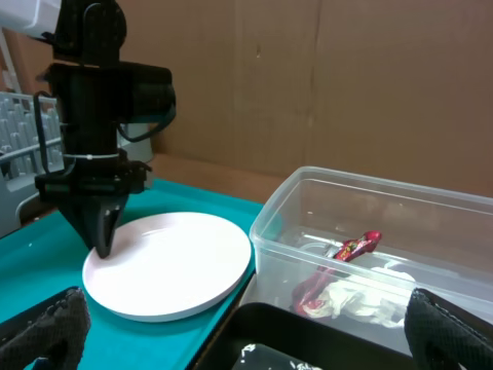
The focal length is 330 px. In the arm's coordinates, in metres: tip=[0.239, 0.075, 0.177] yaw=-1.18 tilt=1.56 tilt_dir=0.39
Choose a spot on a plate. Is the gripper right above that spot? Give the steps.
Plate: at (172, 270)
Where the gripper would land: below the picture
Offset right in the picture: about -0.078 m
Offset up in the picture: about 0.229 m
Picture right, in the arm's axes = (cos(yaw), sin(yaw)) = (cos(-1.18), sin(-1.18)) = (0.381, -0.925)
Picture up, in the arm's axes = (-sin(yaw), cos(yaw)) = (0.925, 0.381)
Move = offset right * picture right + offset up * picture up = -0.078 * (0.381, -0.925) + 0.229 * (0.925, 0.381) = (0.182, 0.159) m
Target = tip + move = (0.239, 0.075) + (0.182, 0.159) = (0.421, 0.234) m
Length of the move = sqrt(0.182^2 + 0.159^2) = 0.242 m
Lined up (within 0.02 m)? 0.242 >= 0.02, so no
